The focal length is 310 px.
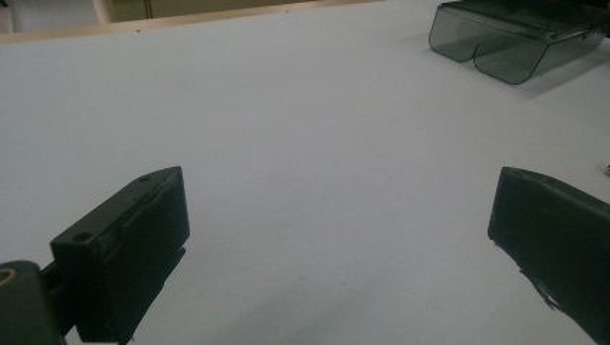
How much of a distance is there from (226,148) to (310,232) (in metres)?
0.08

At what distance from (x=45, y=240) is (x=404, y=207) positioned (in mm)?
180

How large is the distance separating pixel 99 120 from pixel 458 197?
0.24m

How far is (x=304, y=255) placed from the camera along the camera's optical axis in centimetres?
14.8

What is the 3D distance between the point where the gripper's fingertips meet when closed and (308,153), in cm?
10.0

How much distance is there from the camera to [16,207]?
15.4 centimetres

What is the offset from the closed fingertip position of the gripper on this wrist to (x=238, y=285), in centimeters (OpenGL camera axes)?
(-3.9, -4.6, -2.2)

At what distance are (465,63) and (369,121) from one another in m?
0.20

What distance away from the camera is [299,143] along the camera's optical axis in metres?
0.22

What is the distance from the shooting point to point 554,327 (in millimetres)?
133

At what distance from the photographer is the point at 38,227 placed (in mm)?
146

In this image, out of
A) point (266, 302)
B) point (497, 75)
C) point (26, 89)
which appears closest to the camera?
point (266, 302)

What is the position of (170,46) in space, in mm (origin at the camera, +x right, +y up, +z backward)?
(-141, 132, -325)

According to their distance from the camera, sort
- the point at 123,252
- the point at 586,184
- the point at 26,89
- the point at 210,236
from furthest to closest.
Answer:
the point at 26,89, the point at 586,184, the point at 210,236, the point at 123,252

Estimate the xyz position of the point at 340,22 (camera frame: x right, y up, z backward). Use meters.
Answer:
(0.050, 0.215, -0.443)

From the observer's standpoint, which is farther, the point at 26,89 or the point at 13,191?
the point at 26,89

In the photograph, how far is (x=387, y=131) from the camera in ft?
0.78

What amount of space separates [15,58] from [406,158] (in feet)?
1.12

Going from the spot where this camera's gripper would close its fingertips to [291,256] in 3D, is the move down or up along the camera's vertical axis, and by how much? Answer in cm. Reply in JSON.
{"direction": "down", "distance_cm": 3.8}

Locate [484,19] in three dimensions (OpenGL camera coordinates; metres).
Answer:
(0.184, 0.158, -0.319)

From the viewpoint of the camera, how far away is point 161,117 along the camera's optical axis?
0.740ft

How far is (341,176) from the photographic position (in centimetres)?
19.5

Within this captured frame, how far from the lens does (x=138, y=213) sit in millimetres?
68

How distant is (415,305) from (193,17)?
18.59 inches

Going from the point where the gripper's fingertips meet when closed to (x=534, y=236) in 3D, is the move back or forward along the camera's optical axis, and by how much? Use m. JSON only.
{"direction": "back", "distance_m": 0.036}

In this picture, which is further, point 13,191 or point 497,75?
point 497,75

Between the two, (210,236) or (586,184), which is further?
(586,184)
